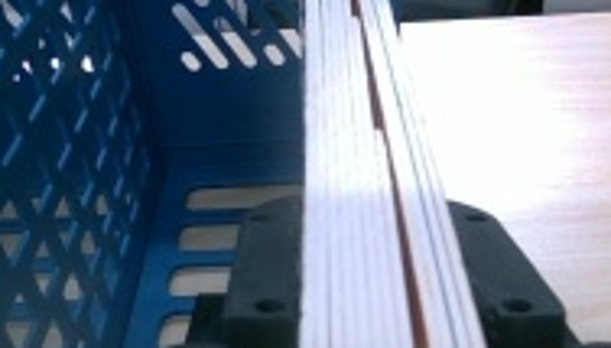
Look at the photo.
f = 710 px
The distance from the camera to the book seen at (352,229) is 8.4 cm.
distance from the spot at (63,4) to the book seen at (352,229) is roughly 15.2 cm
The 3D distance between the spot at (599,125) and the spot at (609,69) comes to 5.6 cm.
Seen from the camera, the spot at (599,125) lies at a depth of 32.1 cm.
